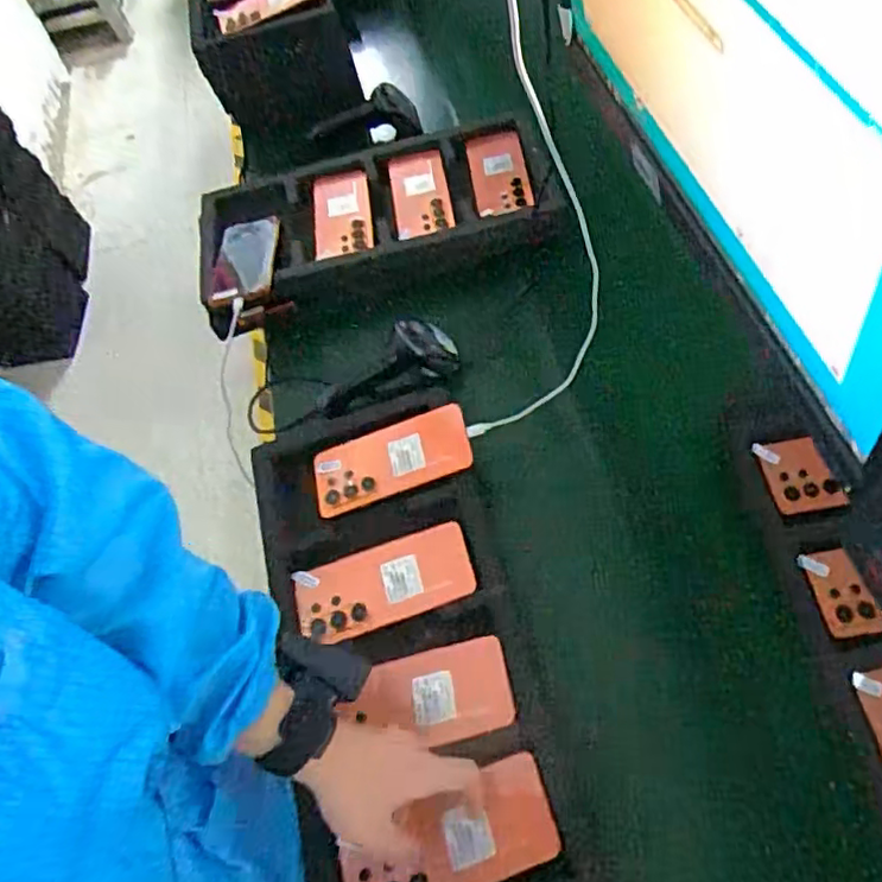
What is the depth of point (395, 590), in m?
0.688
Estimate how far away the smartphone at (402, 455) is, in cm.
75.4
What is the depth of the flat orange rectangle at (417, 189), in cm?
101.8
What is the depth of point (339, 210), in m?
0.985
